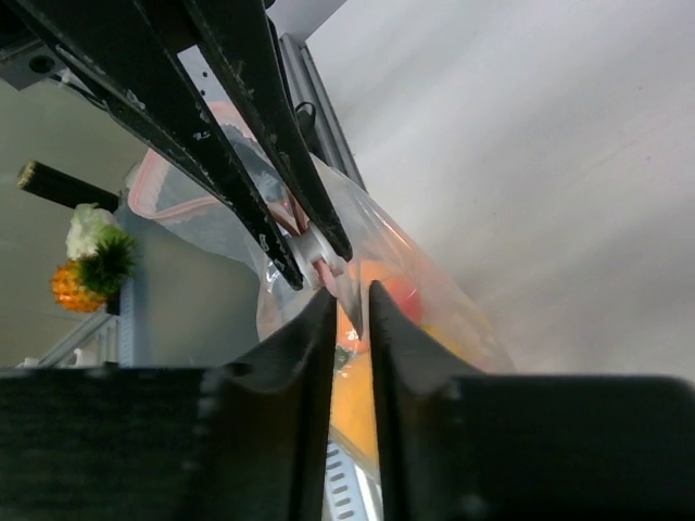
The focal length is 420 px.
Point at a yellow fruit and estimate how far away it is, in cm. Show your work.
Pixel: (73, 297)
Edges: (57, 270), (90, 311)
Span in pixels = sqrt((90 - 57)**2 + (311 - 270)**2) = 53 px
Real span ~ 9.5 cm
Distance from the camera = focal length * real span / span in pixels = 420 * 9.5 / 53 = 75.3 cm
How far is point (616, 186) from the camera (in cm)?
35.0
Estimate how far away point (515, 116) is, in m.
0.428
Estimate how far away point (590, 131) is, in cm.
37.7
